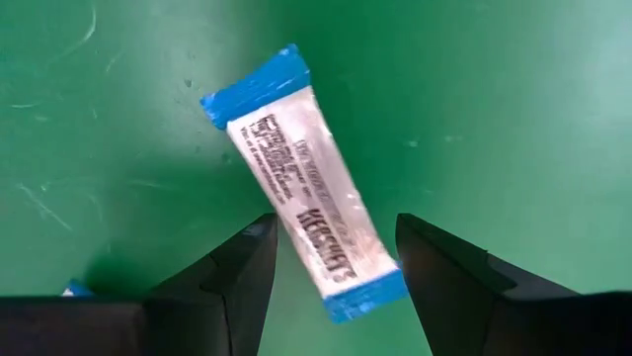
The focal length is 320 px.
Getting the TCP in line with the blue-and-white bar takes 0.013 metres left and 0.015 metres up.
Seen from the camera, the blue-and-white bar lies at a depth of 0.107 metres.
